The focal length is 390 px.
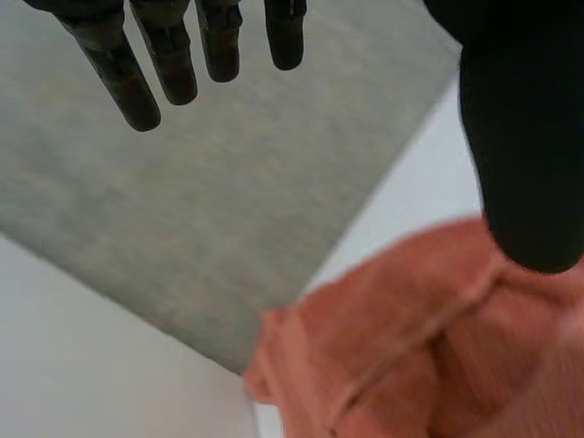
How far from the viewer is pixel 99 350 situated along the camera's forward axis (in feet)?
1.281

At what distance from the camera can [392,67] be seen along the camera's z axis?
552 millimetres

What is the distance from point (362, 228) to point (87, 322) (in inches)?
13.61

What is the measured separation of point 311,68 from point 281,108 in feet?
0.224

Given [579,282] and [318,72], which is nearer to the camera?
[579,282]

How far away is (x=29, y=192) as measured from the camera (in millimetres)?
480

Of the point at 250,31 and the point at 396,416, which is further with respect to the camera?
the point at 250,31

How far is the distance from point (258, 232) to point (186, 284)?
11.9 cm

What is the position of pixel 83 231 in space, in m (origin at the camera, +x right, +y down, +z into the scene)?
(-0.263, 0.016, 0.497)

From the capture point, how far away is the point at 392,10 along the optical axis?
542 millimetres

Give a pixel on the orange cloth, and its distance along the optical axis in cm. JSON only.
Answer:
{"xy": [427, 376], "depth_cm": 23.1}

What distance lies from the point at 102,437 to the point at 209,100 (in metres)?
0.384

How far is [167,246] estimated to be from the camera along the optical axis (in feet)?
1.705

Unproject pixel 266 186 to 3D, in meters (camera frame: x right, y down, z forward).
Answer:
(-0.035, -0.044, 0.536)

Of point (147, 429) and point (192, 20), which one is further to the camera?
point (192, 20)

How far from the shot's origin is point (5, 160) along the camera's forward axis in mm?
471

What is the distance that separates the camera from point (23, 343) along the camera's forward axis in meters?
0.330

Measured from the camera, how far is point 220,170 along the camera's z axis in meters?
0.521
